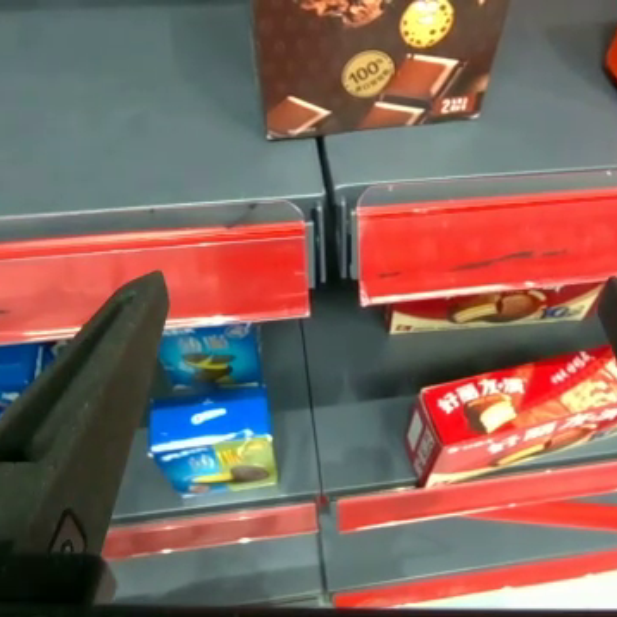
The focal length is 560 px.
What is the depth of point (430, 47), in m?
0.20
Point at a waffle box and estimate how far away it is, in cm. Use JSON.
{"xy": [497, 419], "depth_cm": 45.3}
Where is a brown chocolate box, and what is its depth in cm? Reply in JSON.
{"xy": [371, 62], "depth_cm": 19.8}
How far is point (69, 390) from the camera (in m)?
0.09
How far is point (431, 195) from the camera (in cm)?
20.6
